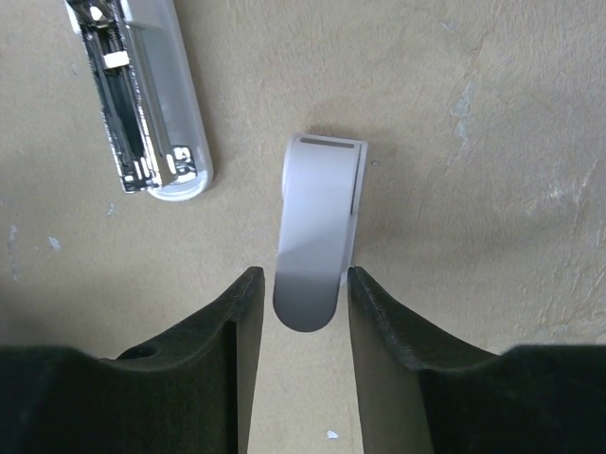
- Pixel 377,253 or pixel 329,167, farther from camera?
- pixel 377,253
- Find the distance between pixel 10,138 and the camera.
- 180 mm
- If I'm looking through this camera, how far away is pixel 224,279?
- 186 mm
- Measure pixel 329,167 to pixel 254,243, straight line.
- 61 mm
